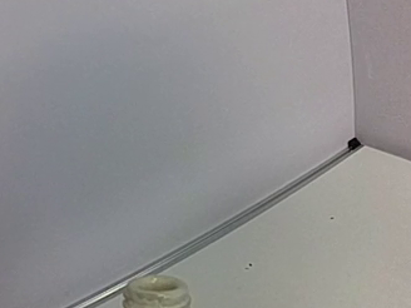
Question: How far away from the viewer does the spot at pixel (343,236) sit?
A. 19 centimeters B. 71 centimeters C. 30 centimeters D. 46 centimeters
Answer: B

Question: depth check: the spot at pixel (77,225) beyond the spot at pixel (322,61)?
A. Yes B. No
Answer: B

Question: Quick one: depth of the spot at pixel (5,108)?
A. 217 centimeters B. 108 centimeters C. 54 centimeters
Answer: C

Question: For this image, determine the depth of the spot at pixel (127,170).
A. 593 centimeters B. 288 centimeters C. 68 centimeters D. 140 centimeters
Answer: C

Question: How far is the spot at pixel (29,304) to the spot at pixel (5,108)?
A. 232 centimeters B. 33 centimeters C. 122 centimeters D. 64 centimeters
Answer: B

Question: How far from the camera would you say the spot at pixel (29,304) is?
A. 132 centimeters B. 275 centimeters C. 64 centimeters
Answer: C

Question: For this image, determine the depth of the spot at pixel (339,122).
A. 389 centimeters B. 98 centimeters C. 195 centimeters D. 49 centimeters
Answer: B

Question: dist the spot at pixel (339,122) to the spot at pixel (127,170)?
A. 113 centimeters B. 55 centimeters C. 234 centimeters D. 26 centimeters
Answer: B

